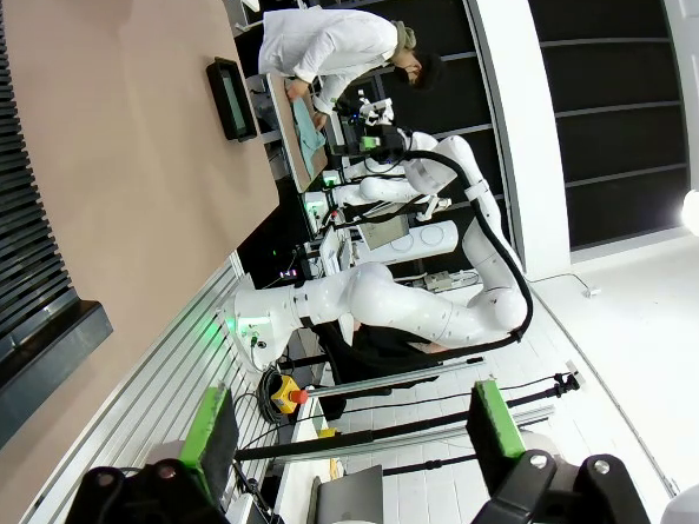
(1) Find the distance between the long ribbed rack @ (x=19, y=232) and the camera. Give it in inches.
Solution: 10 inches.
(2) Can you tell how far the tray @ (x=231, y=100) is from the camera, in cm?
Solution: 86 centimetres.
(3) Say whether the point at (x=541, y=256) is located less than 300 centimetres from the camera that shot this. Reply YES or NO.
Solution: NO.
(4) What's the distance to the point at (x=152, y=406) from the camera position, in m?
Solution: 0.63 metres.
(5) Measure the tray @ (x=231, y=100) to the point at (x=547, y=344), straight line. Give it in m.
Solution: 3.92 metres.
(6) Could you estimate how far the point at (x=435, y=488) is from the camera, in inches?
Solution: 108 inches.
